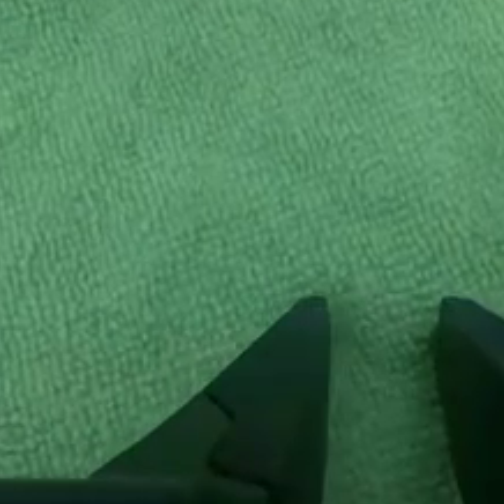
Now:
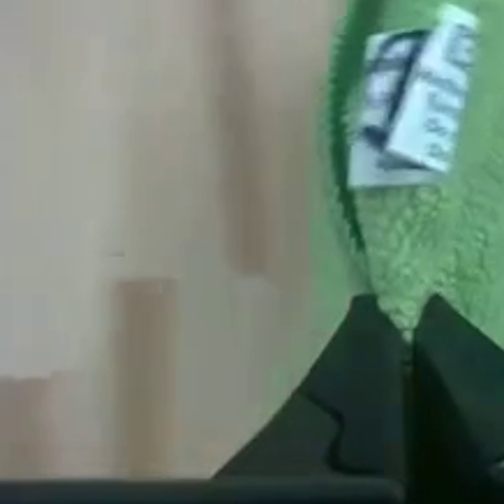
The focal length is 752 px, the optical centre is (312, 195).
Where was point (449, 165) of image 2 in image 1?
moved
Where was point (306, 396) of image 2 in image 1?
on the gripper
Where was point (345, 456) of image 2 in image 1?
on the gripper
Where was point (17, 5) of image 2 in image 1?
out of view
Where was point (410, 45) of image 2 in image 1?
out of view
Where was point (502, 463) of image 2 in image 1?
on the gripper
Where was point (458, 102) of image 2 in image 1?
out of view
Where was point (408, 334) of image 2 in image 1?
on the gripper
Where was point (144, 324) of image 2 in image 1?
out of view
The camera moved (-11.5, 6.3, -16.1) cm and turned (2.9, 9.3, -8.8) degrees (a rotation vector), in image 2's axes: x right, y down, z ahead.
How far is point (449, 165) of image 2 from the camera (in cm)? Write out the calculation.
In image 1: it moved, so can't triangulate
Estimated depth ≈ 11.6 cm
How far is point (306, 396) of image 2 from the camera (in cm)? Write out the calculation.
In image 1: it moves with the camera, so can't triangulate
Estimated depth ≈ 7.2 cm
